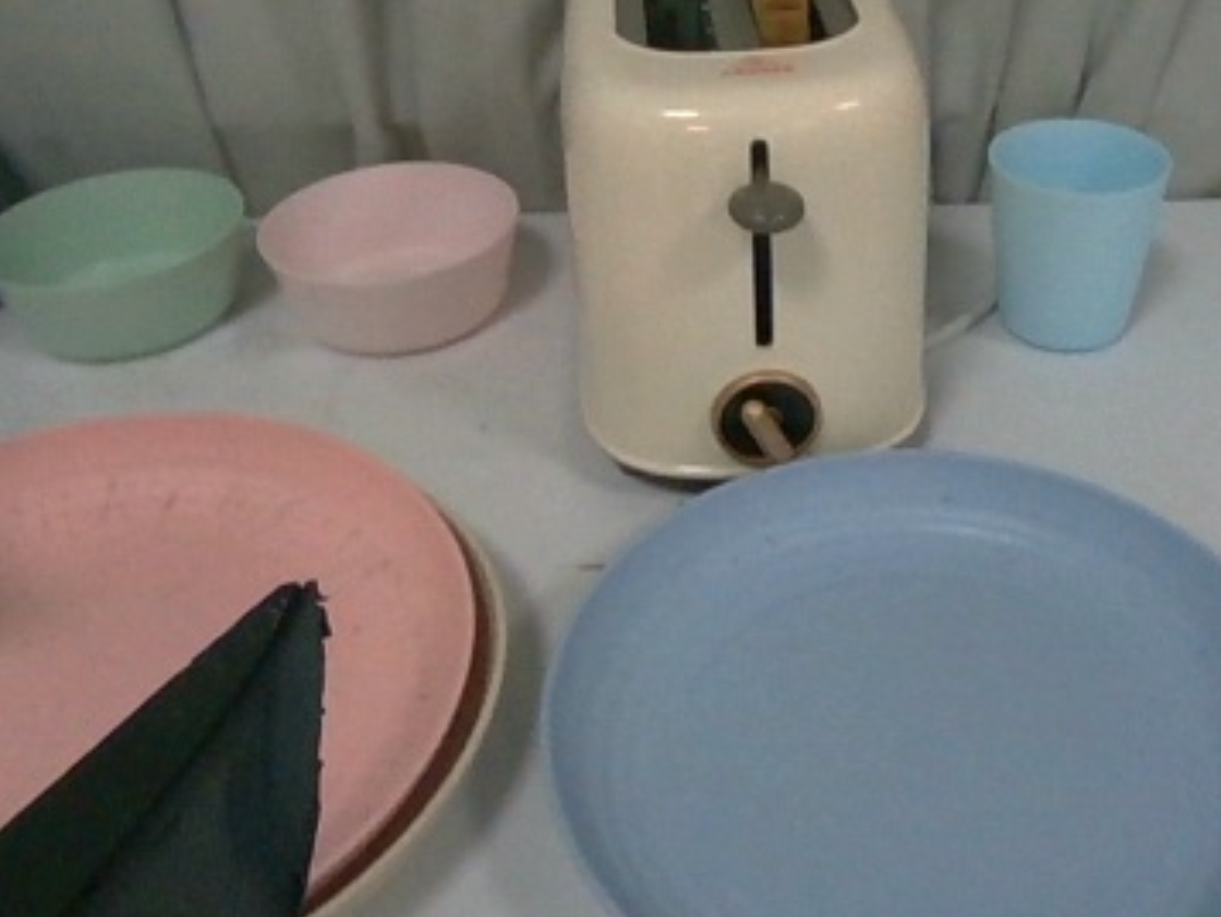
Which horizontal direction in the frame leads the pink plate at (22, 586) to the blue plate at (942, 757)?
Options: right | left
Answer:
right
Horizontal direction for moving the small pink bowl at (364, 295) to the green bowl at (90, 302)? (left/right)
Options: right | left
Answer:
left
Suppose the green bowl at (90, 302) doesn't move. Would the blue plate at (942, 757) have to travel farther from the camera or closer to the camera to reach it?
Options: closer | farther
Answer:
farther
